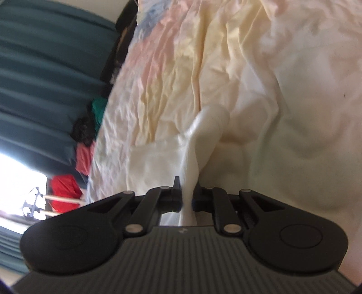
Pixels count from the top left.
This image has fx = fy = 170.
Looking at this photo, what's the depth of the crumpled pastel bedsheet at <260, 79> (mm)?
150mm

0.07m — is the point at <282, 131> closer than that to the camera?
no

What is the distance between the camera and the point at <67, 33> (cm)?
110.5cm

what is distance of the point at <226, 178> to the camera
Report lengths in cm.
15.2cm

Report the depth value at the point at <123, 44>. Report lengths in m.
0.862m

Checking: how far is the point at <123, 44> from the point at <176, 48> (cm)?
76.3cm

